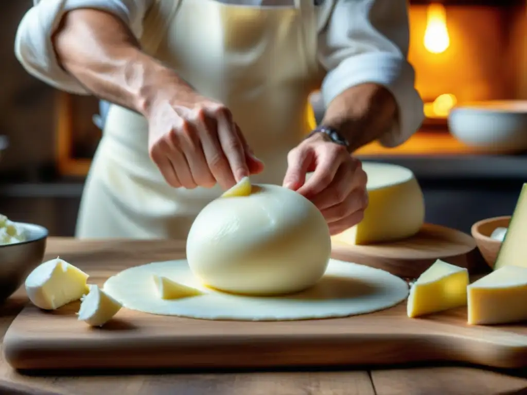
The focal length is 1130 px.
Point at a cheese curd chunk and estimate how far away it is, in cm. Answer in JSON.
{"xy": [259, 243], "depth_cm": 124.4}
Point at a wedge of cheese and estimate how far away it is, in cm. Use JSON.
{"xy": [388, 206], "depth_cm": 149.6}
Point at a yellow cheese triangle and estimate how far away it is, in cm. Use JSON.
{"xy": [438, 289], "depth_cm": 121.5}
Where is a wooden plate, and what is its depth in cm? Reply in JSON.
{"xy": [414, 251], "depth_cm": 145.6}
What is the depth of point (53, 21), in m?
1.534
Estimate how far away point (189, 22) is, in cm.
167.5
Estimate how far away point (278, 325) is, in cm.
116.6
